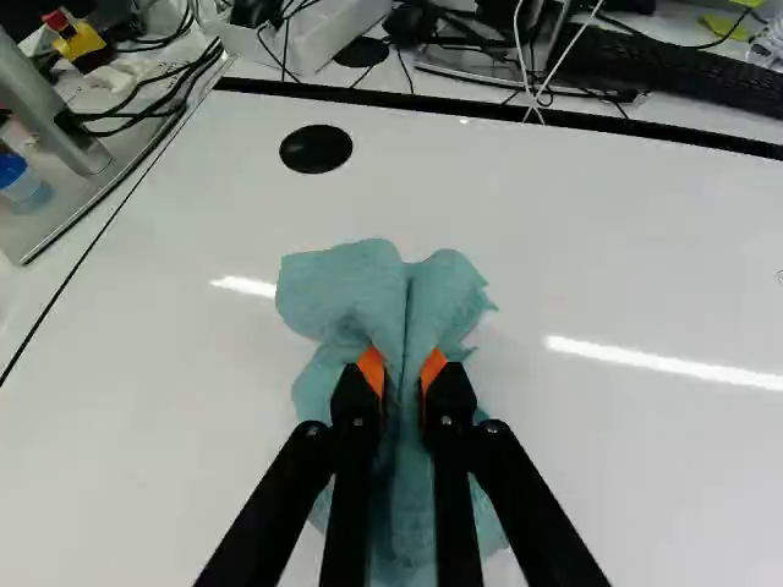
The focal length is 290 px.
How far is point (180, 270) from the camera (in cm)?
26.3
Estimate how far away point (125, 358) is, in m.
0.225
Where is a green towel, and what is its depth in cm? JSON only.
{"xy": [400, 311], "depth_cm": 14.8}
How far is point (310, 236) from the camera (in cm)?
28.4
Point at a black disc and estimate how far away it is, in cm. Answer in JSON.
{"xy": [319, 147], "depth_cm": 34.6}
